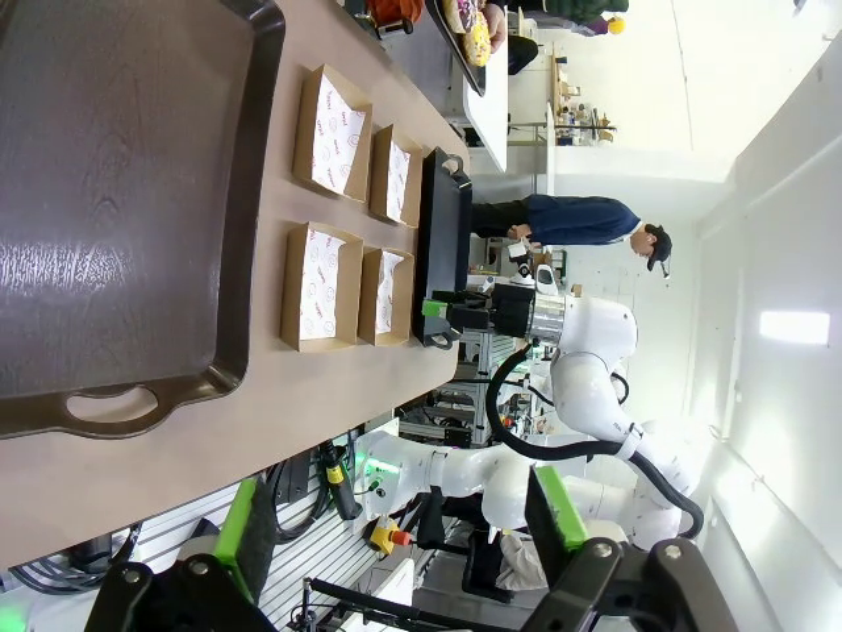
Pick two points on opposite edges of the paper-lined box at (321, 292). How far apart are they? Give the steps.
Physical size ≈ 15.6 cm
Opposite edges: (317, 350), (326, 225)
Apparent size = √((326 − 317)² + (350 − 225)²) = 125 px
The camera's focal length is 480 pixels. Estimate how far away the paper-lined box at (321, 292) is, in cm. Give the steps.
Depth = focal length × physical size / apparent size = 480 × 15.6 / 125 = 59.9 cm
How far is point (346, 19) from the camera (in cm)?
58.2
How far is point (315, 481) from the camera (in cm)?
87.5
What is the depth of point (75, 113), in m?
0.249
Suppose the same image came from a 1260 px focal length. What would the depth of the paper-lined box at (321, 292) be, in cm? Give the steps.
Depth = focal length × physical size / apparent size = 1260 × 15.6 / 125 = 157.2 cm
